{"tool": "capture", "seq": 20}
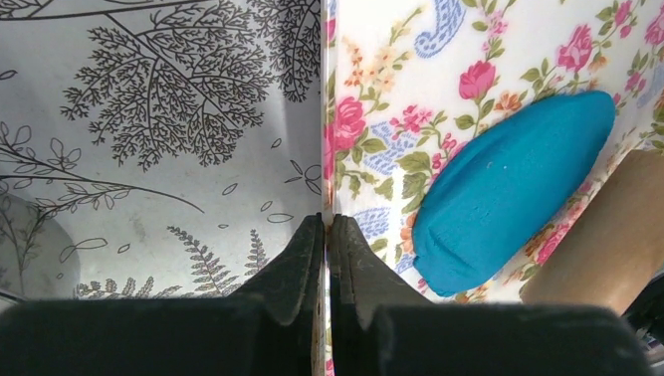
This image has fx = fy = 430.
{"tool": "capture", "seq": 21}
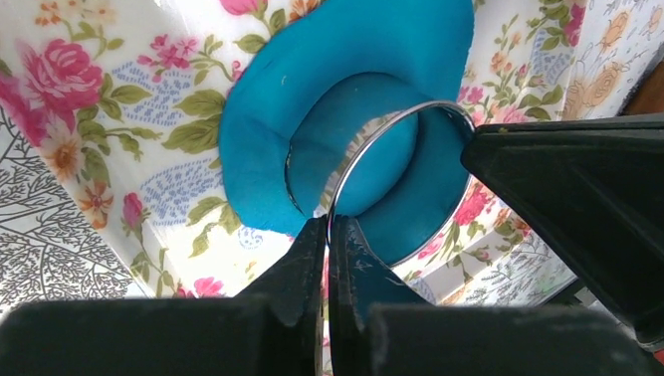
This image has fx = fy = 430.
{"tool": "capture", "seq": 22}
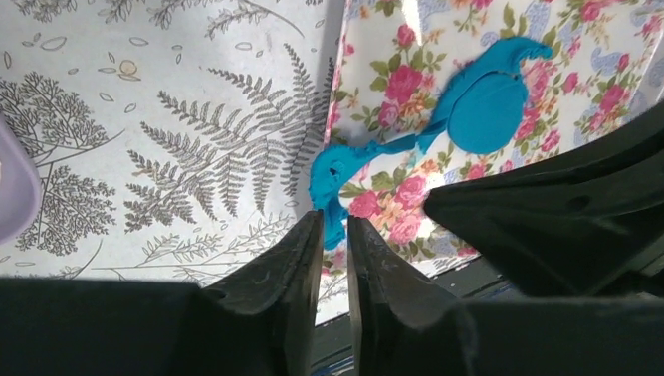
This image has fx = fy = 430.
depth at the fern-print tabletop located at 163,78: 8.7 in
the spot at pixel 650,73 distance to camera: 13.6 in
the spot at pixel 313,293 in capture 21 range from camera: 3.2 in
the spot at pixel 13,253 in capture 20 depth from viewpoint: 4.2 in
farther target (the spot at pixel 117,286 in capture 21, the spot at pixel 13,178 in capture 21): the spot at pixel 117,286 in capture 21
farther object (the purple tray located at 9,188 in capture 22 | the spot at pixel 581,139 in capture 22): the spot at pixel 581,139 in capture 22
